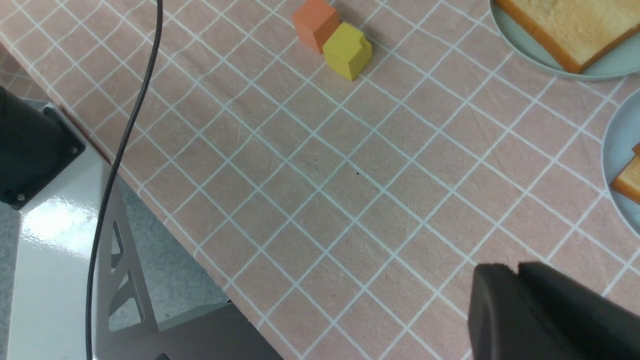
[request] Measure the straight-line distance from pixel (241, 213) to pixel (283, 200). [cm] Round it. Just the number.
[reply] 4
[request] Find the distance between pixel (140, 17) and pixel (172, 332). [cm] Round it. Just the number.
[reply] 43
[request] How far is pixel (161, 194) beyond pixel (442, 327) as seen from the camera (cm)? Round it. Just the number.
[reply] 9
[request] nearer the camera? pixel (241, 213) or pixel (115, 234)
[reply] pixel (241, 213)
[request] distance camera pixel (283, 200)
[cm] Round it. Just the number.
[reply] 44
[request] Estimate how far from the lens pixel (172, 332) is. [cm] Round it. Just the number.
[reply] 66
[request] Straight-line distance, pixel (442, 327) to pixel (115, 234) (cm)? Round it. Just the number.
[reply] 39
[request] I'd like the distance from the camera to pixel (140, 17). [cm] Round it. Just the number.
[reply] 56
